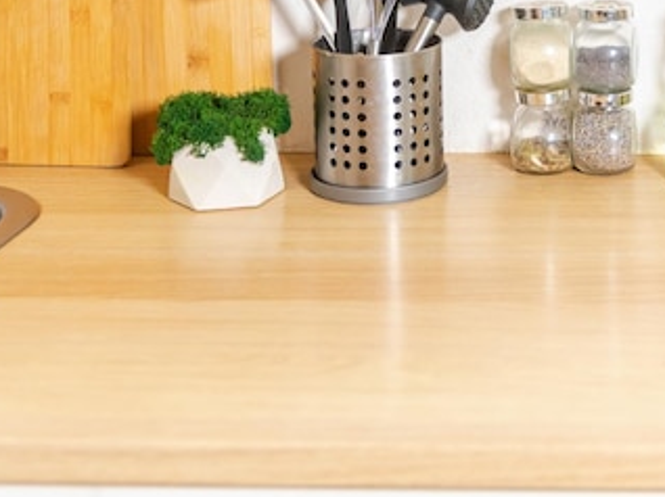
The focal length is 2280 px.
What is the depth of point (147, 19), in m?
2.062
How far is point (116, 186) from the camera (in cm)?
199.1
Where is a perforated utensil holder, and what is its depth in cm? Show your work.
Position in the image: (377, 126)
Edges: (373, 203), (383, 53)
Apparent size = √((383 - 373)² + (203 - 53)²) = 150 px
True size ≈ 12.8 cm
Distance from the camera = focal length · true size / apparent size = 2280 · 12.8 / 150 = 194.6 cm
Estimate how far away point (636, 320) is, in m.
1.700
